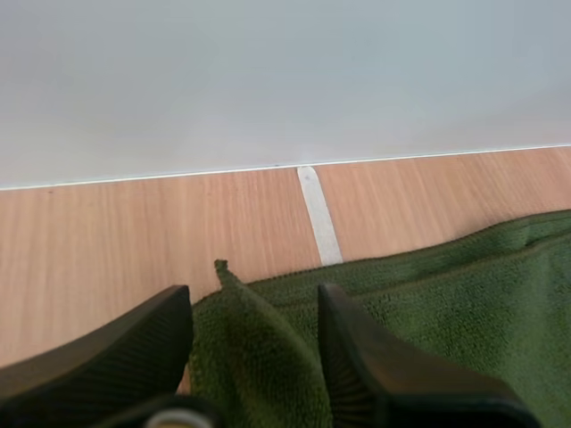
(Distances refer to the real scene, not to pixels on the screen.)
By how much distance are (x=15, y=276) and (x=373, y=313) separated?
15.9 centimetres

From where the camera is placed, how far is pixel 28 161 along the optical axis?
140mm

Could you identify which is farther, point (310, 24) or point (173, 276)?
point (173, 276)

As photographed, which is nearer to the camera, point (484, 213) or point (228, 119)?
point (228, 119)

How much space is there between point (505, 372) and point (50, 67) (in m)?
0.231

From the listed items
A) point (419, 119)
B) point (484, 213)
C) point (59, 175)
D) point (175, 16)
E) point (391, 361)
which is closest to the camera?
point (391, 361)

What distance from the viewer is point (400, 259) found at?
0.613 ft

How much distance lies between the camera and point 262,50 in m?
0.110

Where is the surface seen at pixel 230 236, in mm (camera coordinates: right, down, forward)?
(-30, 12, 172)

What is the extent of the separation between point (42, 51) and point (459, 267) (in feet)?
0.670

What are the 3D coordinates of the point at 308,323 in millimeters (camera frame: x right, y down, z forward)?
(8, 52, 160)

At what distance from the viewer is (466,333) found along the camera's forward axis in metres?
0.178

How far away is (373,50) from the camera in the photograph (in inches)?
4.74

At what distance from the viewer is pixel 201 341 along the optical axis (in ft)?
0.483

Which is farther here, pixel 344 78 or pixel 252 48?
pixel 344 78

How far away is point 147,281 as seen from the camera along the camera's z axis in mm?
155

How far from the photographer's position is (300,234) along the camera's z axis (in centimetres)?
18.1

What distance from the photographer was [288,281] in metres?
0.166

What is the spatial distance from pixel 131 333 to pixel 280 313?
0.276ft

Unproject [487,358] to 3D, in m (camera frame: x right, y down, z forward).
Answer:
(0.101, 0.075, 0.176)

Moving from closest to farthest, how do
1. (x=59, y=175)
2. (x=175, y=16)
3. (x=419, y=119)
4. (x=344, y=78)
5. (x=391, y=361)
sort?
(x=391, y=361) < (x=175, y=16) < (x=344, y=78) < (x=59, y=175) < (x=419, y=119)

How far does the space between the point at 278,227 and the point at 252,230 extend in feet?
0.044

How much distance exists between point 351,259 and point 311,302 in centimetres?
3.3
